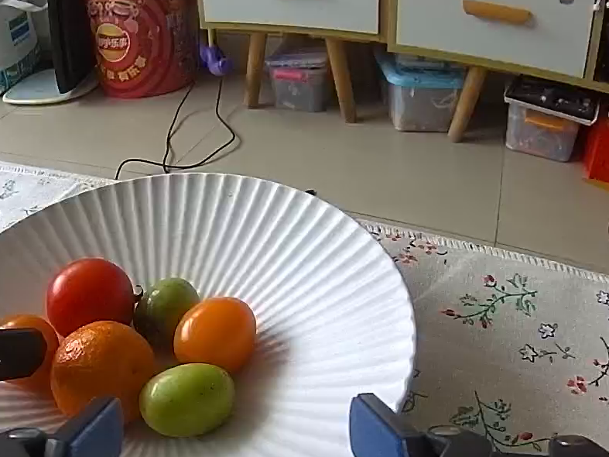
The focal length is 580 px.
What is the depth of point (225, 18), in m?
1.056
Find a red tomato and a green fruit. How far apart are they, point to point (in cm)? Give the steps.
Red tomato: pixel (87, 292), depth ≈ 23.1 cm
Green fruit: pixel (186, 400), depth ≈ 19.8 cm
Gap across the image ≈ 5.7 cm
Depth gap = 23.1 - 19.8 = 3.3 cm
Total distance = √(gap across the image² + depth gap²) = √(5.7² + 3.3²) = 6.6 cm
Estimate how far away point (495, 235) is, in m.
0.830
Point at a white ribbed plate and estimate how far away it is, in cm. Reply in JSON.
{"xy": [327, 299], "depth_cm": 23.6}
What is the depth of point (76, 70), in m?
1.303
